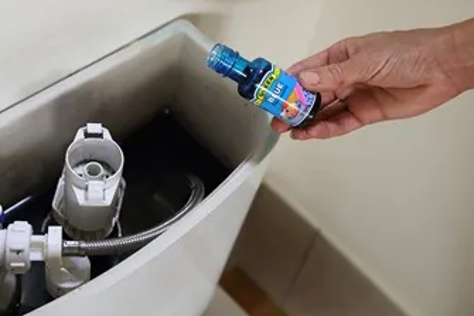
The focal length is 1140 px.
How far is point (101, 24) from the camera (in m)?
1.070
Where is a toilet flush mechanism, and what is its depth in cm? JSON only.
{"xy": [14, 245], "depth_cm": 94.9}
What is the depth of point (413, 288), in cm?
147.9
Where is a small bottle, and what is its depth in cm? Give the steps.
Location: (266, 85)
Edge pixels: (211, 51), (313, 115)
Span in the image = √((313 − 211)² + (115 − 51)²) = 120 px
Physical span ≈ 10.5 cm
Distance = focal length × physical span ÷ span in the image = 1140 × 10.5 ÷ 120 = 99.8 cm
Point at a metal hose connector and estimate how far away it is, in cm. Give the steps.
Location: (137, 237)
Edge pixels: (64, 255), (204, 196)
Span in the image = √((204 − 64)² + (255 − 196)²) = 152 px
Physical span ≈ 13.2 cm
Distance = focal length × physical span ÷ span in the image = 1140 × 13.2 ÷ 152 = 99.0 cm
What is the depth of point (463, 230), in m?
1.345
